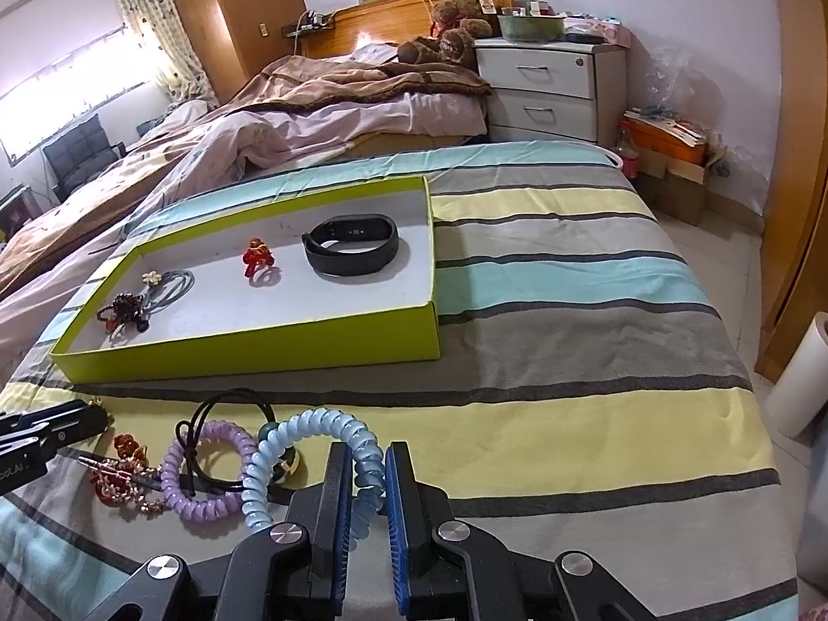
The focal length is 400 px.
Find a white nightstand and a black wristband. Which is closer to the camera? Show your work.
White nightstand: pixel (563, 88), depth ≈ 84.6 cm
Black wristband: pixel (343, 229), depth ≈ 27.3 cm
Depths: 27.3 < 84.6
Answer: black wristband
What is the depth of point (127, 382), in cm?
23.7
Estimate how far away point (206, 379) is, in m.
0.220
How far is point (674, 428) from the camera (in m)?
0.128
